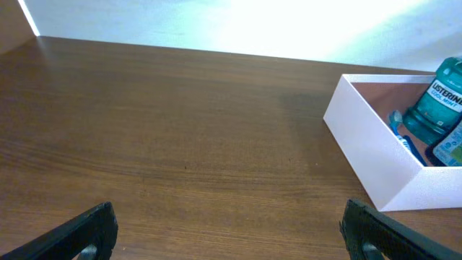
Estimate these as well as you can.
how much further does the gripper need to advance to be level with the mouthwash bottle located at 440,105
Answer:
279 millimetres
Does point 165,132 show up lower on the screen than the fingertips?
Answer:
no
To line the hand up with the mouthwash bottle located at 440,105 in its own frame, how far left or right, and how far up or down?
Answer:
right by 334 millimetres and down by 54 millimetres
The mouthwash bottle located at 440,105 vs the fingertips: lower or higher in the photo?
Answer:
higher
